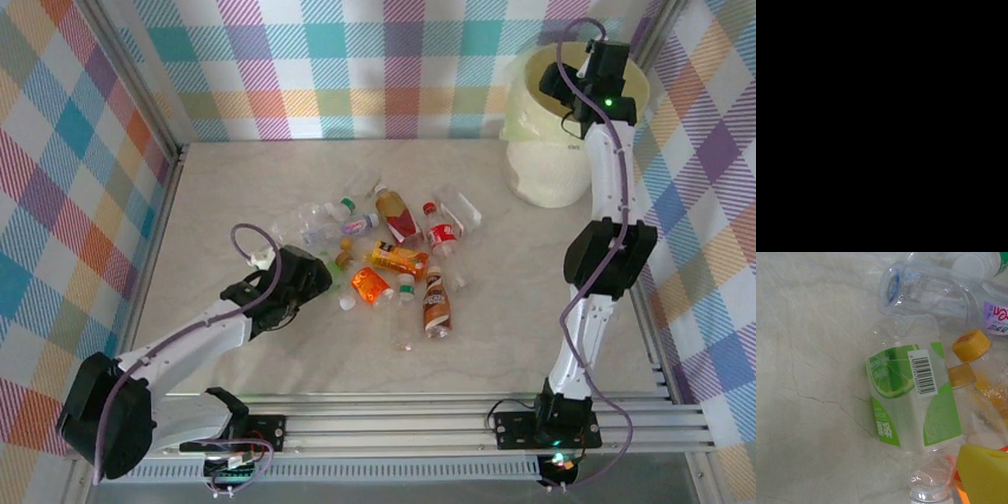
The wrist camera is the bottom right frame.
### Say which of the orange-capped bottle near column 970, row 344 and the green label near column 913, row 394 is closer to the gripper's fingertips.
The green label.

